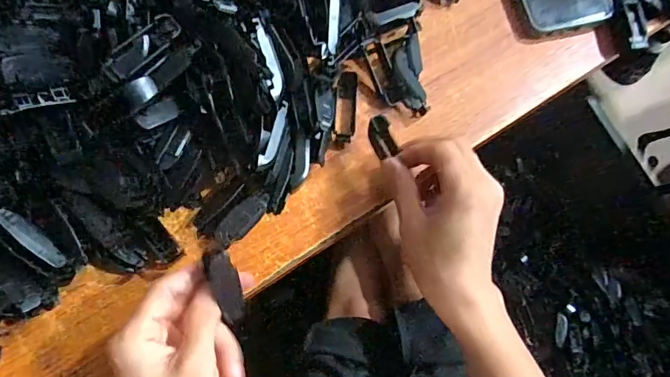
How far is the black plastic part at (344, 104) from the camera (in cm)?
34.1
